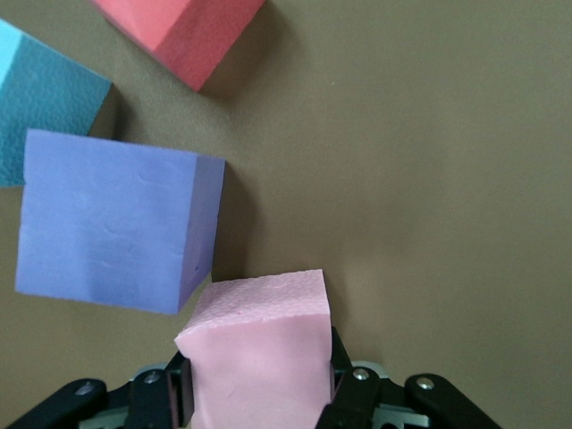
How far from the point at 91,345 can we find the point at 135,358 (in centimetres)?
2.6

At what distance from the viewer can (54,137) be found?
11.8 centimetres

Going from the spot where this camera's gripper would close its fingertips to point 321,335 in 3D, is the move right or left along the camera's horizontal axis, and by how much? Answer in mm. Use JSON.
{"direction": "right", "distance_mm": 22}

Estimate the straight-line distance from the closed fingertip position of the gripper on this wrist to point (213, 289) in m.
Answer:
0.04

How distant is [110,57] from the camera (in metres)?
0.17

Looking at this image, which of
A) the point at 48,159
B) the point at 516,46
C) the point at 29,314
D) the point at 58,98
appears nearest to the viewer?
the point at 48,159

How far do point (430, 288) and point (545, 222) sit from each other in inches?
2.70

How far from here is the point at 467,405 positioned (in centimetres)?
9.6

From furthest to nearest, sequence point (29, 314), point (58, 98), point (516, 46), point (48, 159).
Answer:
point (29, 314) > point (516, 46) > point (58, 98) > point (48, 159)

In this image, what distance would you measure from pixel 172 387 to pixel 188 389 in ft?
0.04

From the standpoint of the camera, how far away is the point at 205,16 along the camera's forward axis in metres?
0.13

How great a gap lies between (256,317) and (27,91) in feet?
0.39

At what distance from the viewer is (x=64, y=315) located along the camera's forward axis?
190 mm

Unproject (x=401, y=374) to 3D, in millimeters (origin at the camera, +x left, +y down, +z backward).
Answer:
(-63, 88, -191)

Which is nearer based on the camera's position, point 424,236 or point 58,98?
point 58,98

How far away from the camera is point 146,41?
0.375 ft

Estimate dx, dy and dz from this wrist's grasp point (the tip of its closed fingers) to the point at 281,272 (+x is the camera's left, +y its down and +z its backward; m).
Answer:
(-0.007, -0.030, -0.020)

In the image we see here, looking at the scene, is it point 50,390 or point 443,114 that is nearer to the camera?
point 443,114

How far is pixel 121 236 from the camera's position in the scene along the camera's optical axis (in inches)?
4.82

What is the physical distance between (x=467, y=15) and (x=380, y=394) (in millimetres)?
176

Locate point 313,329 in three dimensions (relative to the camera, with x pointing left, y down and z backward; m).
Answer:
(-0.009, 0.040, -0.122)

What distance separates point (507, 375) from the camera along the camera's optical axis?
19.0cm

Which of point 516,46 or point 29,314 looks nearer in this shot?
point 516,46

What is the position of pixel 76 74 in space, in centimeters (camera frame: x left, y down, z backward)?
(9.0, -6.0, -14.5)

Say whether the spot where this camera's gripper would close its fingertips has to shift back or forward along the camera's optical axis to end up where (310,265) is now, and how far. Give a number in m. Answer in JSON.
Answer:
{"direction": "forward", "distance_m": 0.020}

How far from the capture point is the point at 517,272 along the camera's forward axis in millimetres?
183

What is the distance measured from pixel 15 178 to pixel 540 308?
0.26 meters
